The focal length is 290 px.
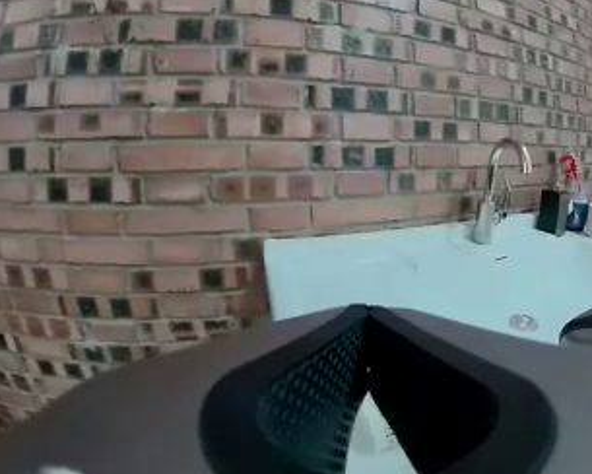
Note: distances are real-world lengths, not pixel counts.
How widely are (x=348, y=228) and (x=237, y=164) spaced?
0.863 ft

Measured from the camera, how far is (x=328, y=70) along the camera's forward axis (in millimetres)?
517

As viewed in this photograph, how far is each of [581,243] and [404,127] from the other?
58.4 centimetres

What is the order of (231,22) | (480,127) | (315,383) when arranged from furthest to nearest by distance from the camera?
1. (480,127)
2. (231,22)
3. (315,383)

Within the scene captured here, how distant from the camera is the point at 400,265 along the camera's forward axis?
0.559m

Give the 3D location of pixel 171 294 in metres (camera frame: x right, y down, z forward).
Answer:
(-0.253, 0.121, 0.615)

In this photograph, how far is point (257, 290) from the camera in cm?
63.7

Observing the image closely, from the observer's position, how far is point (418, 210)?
638mm

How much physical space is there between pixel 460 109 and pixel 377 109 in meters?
0.229

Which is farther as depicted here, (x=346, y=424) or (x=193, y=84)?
(x=193, y=84)

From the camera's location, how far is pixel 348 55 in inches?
20.09

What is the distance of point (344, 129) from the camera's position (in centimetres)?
55.7

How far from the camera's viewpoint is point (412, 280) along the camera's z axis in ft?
1.688

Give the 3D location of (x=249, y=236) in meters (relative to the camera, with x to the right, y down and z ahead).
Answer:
(-0.092, -0.001, 0.599)

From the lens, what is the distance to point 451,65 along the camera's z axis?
54.0 centimetres

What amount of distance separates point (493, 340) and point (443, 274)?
0.507 meters

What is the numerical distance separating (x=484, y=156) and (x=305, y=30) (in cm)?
53.7

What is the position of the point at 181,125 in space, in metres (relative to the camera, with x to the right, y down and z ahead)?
(-0.220, -0.197, 0.518)

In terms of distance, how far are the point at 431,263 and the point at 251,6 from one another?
630 mm

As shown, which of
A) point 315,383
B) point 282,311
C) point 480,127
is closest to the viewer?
point 315,383

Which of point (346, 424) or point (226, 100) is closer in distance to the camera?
point (346, 424)

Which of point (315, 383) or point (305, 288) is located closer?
point (315, 383)

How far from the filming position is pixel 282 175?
1.873 ft
